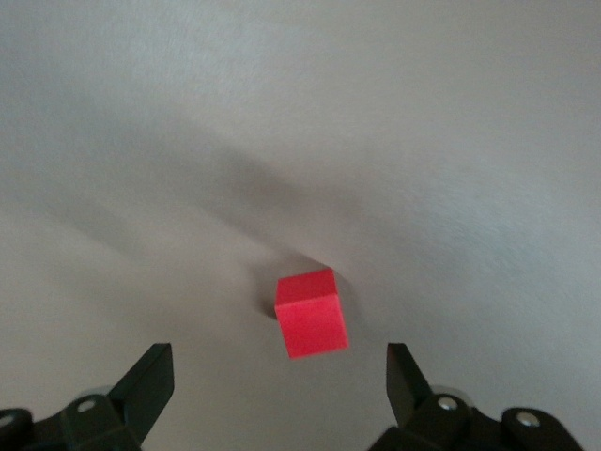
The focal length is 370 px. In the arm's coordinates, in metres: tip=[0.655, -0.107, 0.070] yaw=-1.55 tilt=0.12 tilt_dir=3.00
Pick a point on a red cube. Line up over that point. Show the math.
Red cube: pixel (307, 301)
Going straight down, the gripper lands at: (283, 342)
Error right in the image ~ 0.012 m
Error up in the image ~ 0.023 m
Image right, in the arm's axes = (cos(yaw), sin(yaw)) = (cos(-1.55), sin(-1.55)) = (0.021, -1.000)
Image up, in the arm's axes = (-sin(yaw), cos(yaw)) = (1.000, 0.021)
Move = error right * image right + error up * image up = 0.012 * (0.021, -1.000) + 0.023 * (1.000, 0.021) = (0.023, -0.012) m
Goal = tip + move = (0.655, -0.107) + (0.023, -0.012) = (0.678, -0.119) m
Length of the move = sqrt(0.023**2 + (-0.012)**2) = 0.026 m
Lined up before moving (within 0.02 m)? 0.026 >= 0.02, so no
